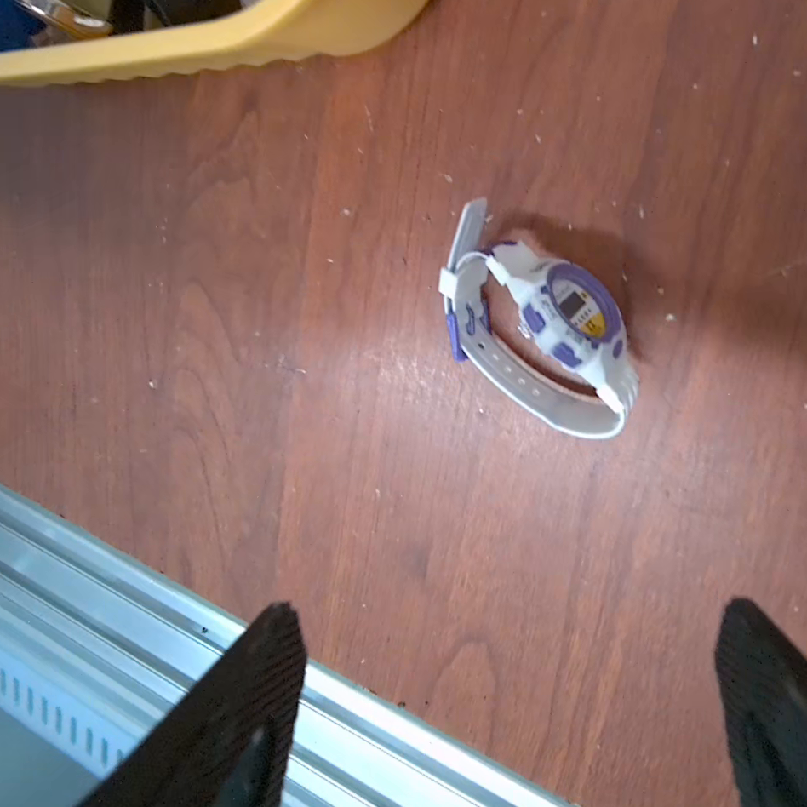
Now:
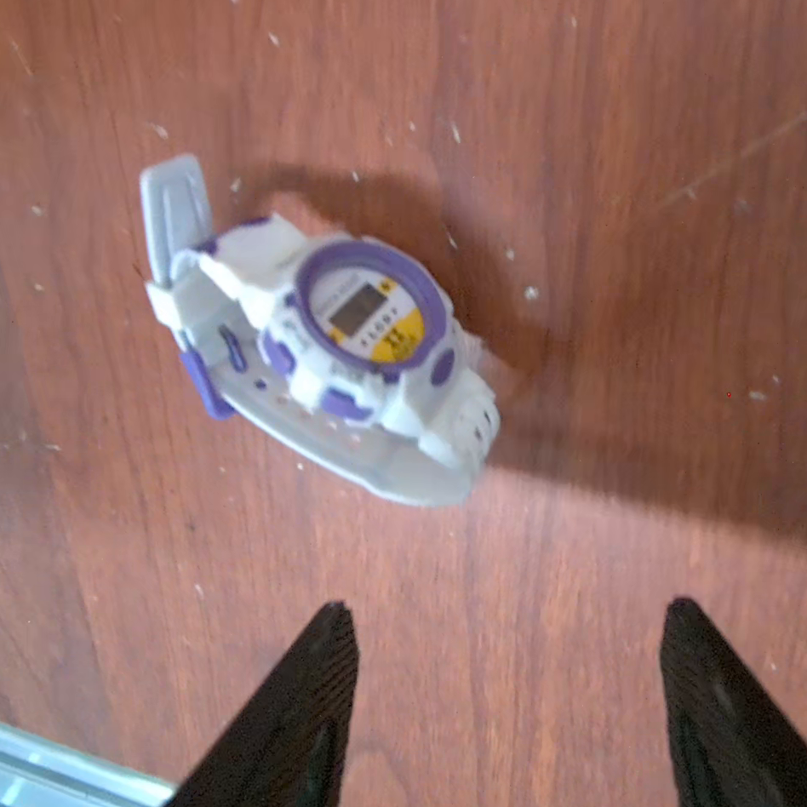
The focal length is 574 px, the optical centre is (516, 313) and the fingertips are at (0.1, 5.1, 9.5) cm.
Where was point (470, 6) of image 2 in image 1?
[665, 142]
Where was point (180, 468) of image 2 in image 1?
[392, 398]
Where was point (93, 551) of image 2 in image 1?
[304, 452]
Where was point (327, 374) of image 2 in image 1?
[563, 334]
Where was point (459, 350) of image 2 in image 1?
[623, 342]
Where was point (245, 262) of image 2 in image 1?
[510, 265]
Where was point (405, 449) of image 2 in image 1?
[581, 396]
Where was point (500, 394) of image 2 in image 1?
[640, 377]
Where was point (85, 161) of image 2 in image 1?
[391, 188]
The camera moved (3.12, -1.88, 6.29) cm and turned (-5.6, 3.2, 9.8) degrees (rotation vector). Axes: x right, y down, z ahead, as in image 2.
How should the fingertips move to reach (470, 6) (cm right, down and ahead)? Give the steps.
In image 1: (665, 142)
Lens distortion: small
With the camera's turn undone = (665, 142) rotated by (5.6, -3.2, -9.8) degrees = (599, 60)
Shift in x = 599 − 470 = 129 px
Pixels from centre = 599 − 516 = 83 px
Depth = (focal length × move right − pixels from centre × move ahead) / shift = (574 × 3.12 − 83 × 6.29) / 129 = (1790.88 − 522.07) / 129 = 1268.81 / 129 = 9.8 cm
Right of the camera ≈ -0.8 cm
Down from the camera ≈ -4.9 cm
Offset = (right, down, depth) − fingertips = (-0.8, -4.9, 9.8) − (0.1, 5.1, 9.5) = (-0.9, -10.0, 0.3) cm
If I closed now, would that point be between the fingertips? no
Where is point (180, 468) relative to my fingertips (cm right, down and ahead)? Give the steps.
In image 1: (392, 398)
Lens distortion: small
With the camera's turn undone = (392, 398) rotated by (5.6, -3.2, -9.8) degrees = (371, 365)
Shift in x = 371 − 180 = 191 px
Pixels from centre = 371 − 516 = -145 px
Depth = (focal length × move right − pixels from centre × move ahead) / shift = (574 × 3.12 − (-145) × 6.29) / 191 = (1790.88 − (-912.05)) / 191 = 2702.93 / 191 = 14.2 cm
Right of the camera ≈ -8.4 cm
Down from the camera ≈ 3.6 cm
Offset = (right, down, depth) − fingertips = (-8.4, 3.6, 14.2) − (0.1, 5.1, 9.5) = (-8.5, -1.5, 4.7) cm
If I closed now, would that point be between the fingertips? no
